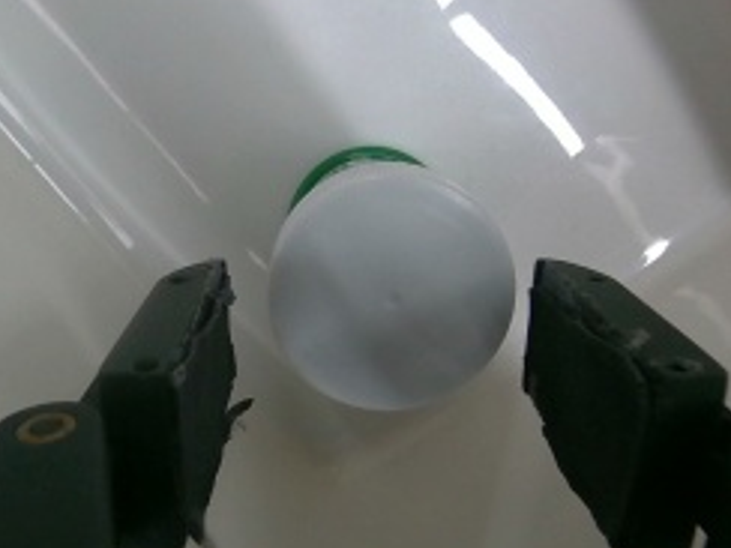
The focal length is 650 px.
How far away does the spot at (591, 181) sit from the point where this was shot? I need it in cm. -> 16.0 cm
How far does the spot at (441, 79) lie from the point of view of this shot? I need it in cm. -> 15.1 cm
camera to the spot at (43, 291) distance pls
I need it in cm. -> 15.9 cm
